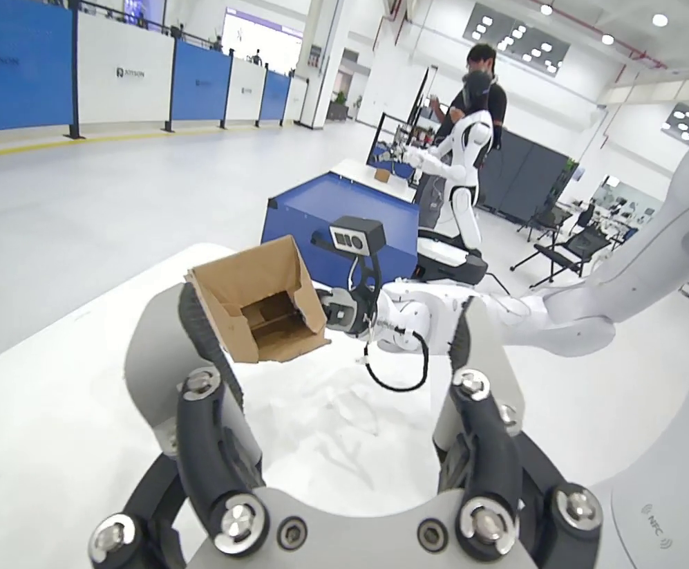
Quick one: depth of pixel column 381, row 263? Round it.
About 0.8 m.
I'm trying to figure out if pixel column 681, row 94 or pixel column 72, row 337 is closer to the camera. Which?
Pixel column 72, row 337.
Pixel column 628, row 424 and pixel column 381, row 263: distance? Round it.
About 2.2 m.
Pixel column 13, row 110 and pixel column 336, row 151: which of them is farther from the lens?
Pixel column 336, row 151.
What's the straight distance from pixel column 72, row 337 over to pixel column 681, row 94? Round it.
About 8.6 m.
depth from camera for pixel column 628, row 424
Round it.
About 1.9 m.
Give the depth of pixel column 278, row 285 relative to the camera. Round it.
About 0.3 m.
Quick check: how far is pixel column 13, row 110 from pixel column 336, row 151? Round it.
About 4.6 m.
